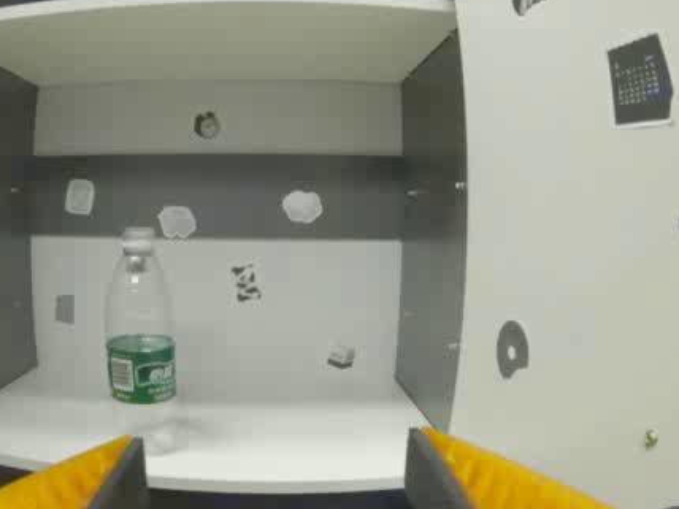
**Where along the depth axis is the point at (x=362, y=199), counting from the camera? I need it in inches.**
25.5

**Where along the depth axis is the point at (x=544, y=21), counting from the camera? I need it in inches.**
9.8

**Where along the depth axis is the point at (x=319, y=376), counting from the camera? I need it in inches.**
25.5

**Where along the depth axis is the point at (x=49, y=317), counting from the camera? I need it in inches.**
22.9

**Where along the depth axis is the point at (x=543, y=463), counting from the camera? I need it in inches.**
9.9

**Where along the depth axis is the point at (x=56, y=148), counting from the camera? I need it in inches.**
22.5

